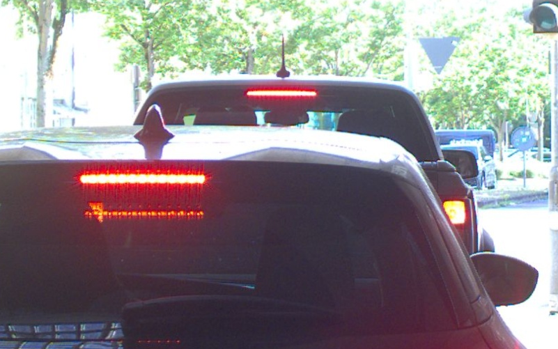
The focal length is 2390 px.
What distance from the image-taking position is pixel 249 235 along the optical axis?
4.74m

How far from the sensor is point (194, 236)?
188 inches

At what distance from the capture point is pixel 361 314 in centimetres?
460

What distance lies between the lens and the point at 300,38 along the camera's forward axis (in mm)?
79293

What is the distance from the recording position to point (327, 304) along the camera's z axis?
446 centimetres

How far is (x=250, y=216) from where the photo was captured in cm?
476
